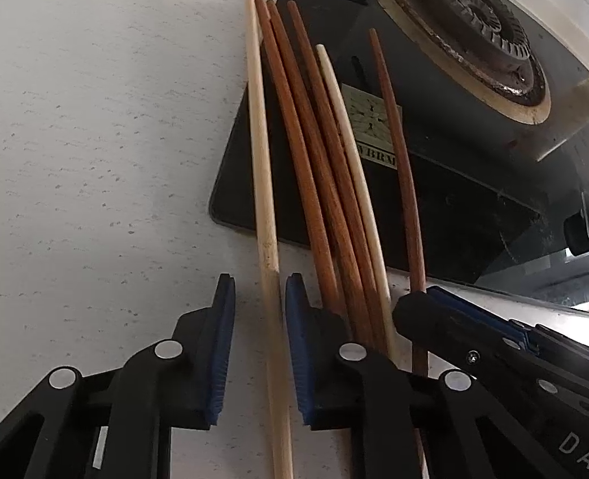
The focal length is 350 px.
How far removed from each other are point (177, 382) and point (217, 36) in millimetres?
167

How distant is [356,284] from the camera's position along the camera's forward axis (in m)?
0.13

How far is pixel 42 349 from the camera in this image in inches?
3.98

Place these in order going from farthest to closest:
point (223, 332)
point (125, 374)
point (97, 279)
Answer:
point (97, 279) → point (223, 332) → point (125, 374)

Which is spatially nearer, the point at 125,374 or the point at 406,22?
the point at 125,374

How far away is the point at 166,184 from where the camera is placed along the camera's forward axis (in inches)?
5.22

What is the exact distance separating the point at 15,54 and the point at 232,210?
153 mm

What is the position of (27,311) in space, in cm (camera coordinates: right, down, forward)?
(-10.1, 3.1, 10.3)

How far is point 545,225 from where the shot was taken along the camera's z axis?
0.19m

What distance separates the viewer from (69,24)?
0.14 m

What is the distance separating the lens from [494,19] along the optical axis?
22.5 centimetres

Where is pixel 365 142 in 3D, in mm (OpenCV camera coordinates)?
(35, -46, 160)

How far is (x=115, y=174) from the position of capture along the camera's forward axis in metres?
0.13

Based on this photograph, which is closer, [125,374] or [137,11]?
[125,374]

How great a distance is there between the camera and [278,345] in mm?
123

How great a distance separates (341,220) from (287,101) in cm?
5.9

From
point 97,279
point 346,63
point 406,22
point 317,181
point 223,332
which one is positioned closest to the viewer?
point 223,332

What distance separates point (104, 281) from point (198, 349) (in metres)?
0.06

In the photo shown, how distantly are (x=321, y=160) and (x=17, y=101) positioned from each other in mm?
150

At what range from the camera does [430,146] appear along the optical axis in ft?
0.56

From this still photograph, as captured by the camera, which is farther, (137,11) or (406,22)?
(406,22)

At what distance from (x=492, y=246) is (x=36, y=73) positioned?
257 millimetres

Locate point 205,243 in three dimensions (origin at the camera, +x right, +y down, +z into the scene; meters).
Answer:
(-0.034, 0.002, 0.132)
